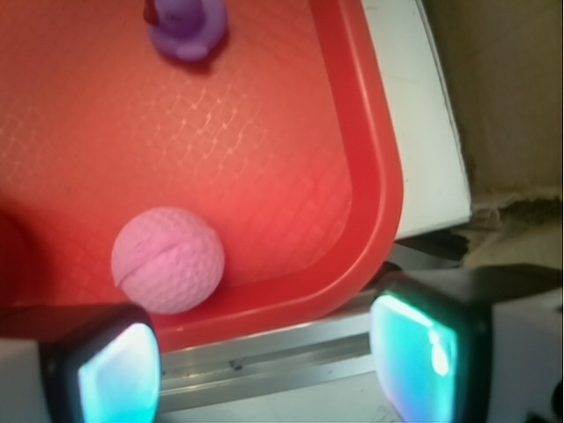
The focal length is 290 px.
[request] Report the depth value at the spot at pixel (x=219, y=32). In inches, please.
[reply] 4.7
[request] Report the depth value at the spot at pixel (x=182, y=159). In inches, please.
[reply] 5.3
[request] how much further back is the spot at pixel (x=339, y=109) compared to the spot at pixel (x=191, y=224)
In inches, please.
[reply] 1.3
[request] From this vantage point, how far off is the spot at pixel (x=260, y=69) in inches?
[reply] 5.4
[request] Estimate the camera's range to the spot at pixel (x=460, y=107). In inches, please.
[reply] 5.7
